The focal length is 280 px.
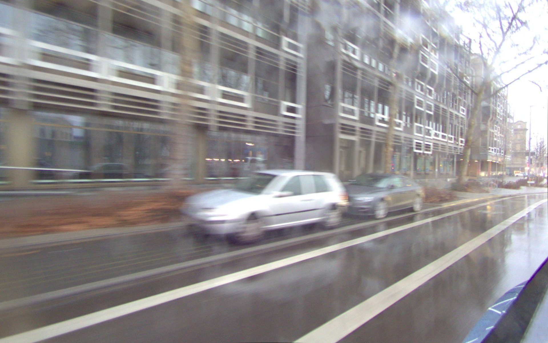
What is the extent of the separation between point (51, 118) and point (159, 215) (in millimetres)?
8408

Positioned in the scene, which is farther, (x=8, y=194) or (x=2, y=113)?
(x=2, y=113)

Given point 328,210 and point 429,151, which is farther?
point 429,151

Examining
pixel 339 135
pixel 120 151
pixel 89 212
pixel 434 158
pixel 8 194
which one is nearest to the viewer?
pixel 89 212

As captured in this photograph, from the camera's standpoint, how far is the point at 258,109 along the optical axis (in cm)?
1814

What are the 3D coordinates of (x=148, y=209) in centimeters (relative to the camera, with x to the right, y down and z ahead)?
(-294, 95, 686)

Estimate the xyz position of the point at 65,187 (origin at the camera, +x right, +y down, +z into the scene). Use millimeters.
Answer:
(-8150, 727, 11284)

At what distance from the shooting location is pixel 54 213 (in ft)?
21.4

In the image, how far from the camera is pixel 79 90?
10828 millimetres

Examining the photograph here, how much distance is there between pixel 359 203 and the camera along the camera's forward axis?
8.66 metres

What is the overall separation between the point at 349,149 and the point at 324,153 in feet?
12.0

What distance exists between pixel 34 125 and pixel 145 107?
4.02 meters

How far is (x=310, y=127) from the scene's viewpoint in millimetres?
19283

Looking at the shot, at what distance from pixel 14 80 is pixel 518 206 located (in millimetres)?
21149

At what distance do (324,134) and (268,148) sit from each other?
205 inches

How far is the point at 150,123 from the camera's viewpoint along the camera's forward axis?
14.4m

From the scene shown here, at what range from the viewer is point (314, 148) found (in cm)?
1902

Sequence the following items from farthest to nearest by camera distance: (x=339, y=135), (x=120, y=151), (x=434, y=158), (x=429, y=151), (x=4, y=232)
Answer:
(x=434, y=158), (x=429, y=151), (x=120, y=151), (x=339, y=135), (x=4, y=232)

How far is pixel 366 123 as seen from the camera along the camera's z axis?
2042 cm

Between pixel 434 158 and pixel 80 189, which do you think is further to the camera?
pixel 434 158

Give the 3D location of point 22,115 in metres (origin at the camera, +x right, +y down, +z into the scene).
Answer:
(-9.33, -1.93, 10.69)

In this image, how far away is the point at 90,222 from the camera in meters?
6.19

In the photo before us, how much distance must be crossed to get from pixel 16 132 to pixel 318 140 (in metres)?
15.1
